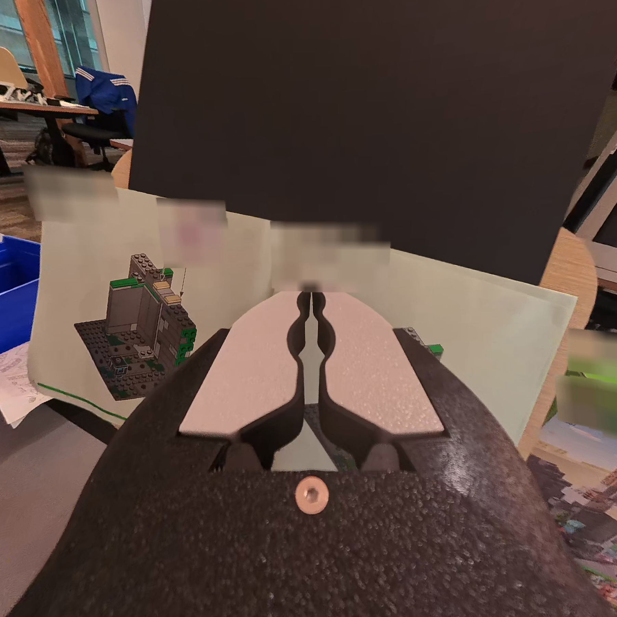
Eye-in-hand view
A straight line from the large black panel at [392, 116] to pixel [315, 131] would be 47 mm long.
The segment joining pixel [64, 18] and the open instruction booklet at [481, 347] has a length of 7327 mm.
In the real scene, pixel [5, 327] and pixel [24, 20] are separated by 4512 mm, point to point.
